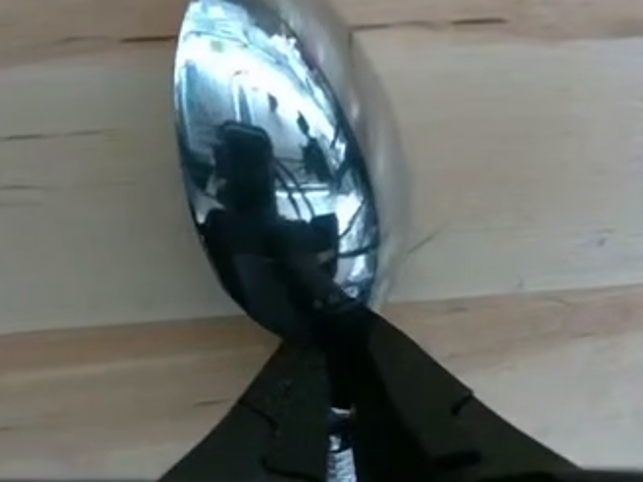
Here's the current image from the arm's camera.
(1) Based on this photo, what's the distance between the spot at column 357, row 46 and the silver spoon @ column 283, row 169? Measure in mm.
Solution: 20 millimetres.
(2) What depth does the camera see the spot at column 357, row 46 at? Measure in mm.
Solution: 87 millimetres.
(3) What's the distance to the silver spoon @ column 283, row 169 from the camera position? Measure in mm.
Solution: 84 millimetres.
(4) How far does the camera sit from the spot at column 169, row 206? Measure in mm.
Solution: 94 millimetres.
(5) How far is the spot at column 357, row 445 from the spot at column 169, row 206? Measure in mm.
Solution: 43 millimetres.
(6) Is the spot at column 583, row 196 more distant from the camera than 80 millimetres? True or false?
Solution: True.
